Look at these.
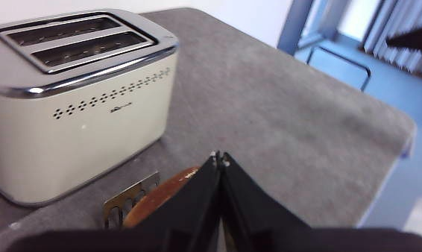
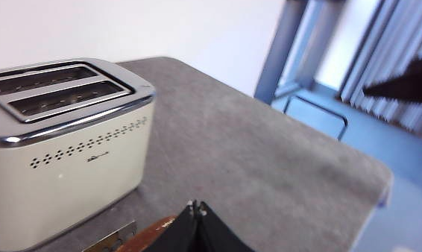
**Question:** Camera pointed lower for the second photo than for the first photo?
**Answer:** no

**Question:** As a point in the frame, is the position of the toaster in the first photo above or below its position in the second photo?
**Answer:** above

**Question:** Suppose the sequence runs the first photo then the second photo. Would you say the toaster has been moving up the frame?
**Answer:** no

